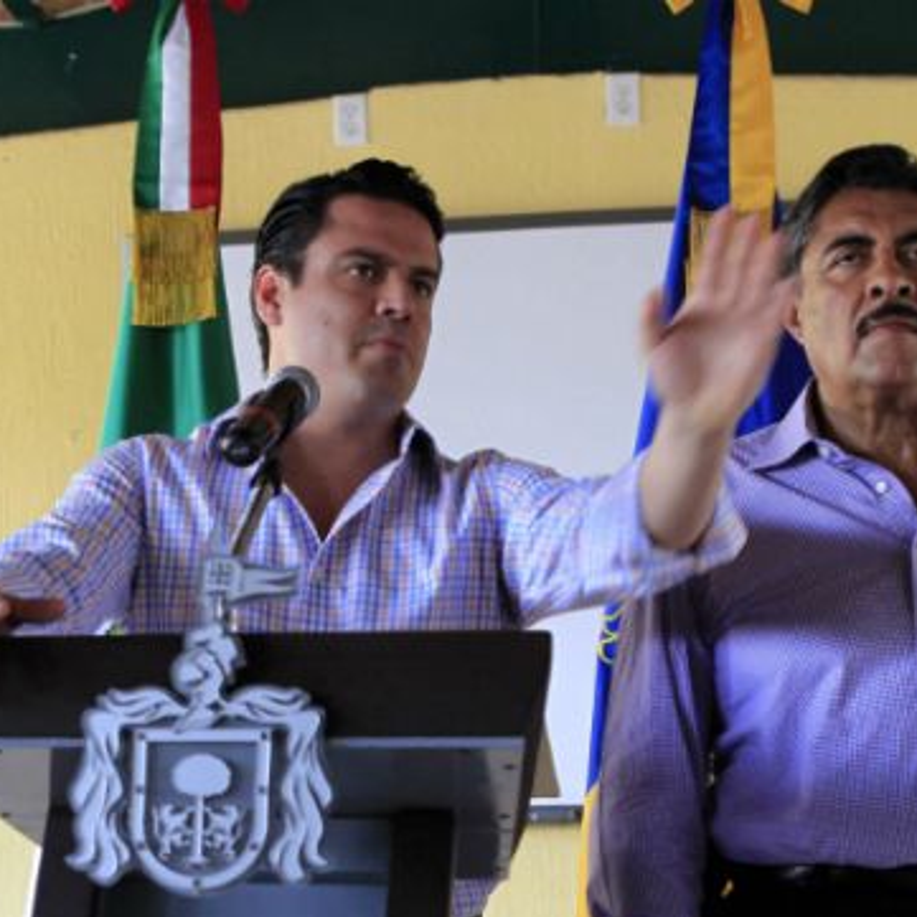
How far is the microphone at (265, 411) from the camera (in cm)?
179.4
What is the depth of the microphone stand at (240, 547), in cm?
175.9
